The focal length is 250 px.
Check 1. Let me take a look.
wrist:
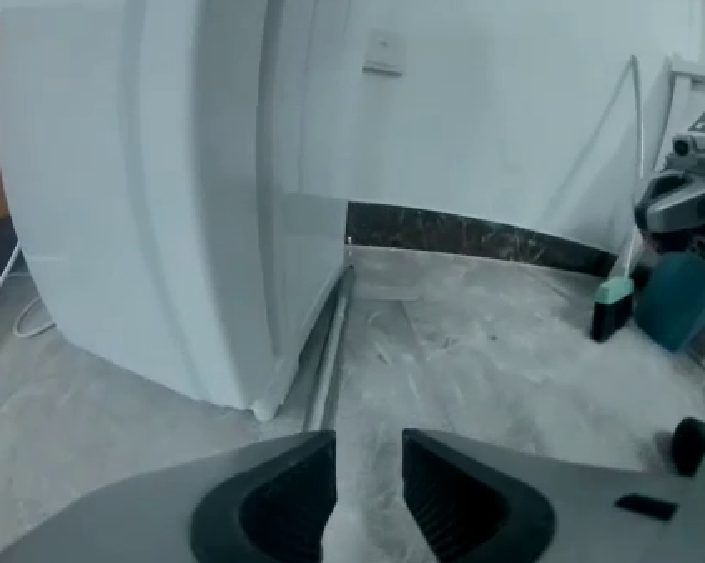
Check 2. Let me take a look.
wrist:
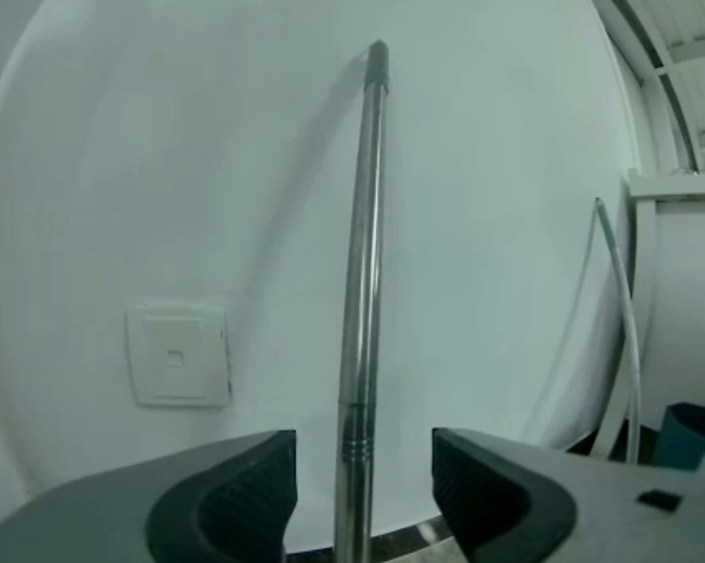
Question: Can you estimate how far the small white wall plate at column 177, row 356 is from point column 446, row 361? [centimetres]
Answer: 28.2 centimeters

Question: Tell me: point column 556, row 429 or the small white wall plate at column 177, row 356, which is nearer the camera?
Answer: the small white wall plate at column 177, row 356

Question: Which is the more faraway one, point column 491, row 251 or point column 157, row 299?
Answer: point column 491, row 251

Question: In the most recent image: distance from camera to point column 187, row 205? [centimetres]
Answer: 18.7 centimeters

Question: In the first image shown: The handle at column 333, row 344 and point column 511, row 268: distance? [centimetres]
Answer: 51.6 centimeters

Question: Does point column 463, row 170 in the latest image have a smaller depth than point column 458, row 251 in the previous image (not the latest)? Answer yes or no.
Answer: yes

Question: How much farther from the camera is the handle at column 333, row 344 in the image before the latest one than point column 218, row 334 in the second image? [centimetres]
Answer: 6.7 centimeters

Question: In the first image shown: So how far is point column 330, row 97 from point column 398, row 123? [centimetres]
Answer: 32.2 centimeters

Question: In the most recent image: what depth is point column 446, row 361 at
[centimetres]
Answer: 27.6 centimeters

